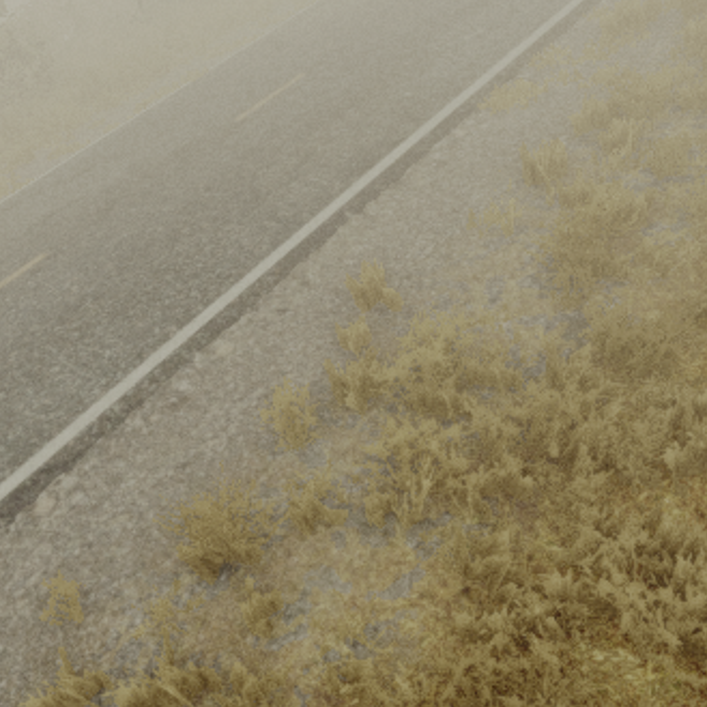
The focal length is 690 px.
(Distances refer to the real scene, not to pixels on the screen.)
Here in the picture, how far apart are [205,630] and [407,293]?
3847mm

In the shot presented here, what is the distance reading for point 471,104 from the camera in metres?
10.0

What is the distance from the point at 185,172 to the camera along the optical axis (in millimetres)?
10392

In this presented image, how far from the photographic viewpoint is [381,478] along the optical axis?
15.9 feet

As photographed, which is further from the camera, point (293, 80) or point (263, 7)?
point (263, 7)

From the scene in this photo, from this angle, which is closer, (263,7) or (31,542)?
(31,542)

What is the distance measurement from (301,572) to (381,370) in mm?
1842

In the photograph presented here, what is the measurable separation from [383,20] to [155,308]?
8909mm

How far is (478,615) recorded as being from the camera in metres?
4.29

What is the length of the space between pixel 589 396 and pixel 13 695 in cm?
434

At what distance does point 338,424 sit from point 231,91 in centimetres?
944

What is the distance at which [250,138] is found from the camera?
10.8 meters

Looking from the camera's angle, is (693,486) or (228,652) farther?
(693,486)

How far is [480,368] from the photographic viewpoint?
5637mm

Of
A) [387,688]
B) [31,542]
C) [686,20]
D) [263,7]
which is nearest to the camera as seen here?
[387,688]

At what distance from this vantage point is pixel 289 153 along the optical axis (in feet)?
32.7

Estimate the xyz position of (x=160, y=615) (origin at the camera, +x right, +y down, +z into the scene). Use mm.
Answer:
(-1345, 1823, 4497)

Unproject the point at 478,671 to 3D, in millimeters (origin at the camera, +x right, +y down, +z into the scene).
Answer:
(647, 1697, 3628)

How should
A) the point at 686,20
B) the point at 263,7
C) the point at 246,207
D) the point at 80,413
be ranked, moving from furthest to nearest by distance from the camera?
1. the point at 263,7
2. the point at 686,20
3. the point at 246,207
4. the point at 80,413

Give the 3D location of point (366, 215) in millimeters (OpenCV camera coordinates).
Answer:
(102, -1594, 8407)

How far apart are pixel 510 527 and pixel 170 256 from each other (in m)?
5.57

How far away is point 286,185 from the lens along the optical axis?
362 inches

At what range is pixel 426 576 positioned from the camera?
4485 mm
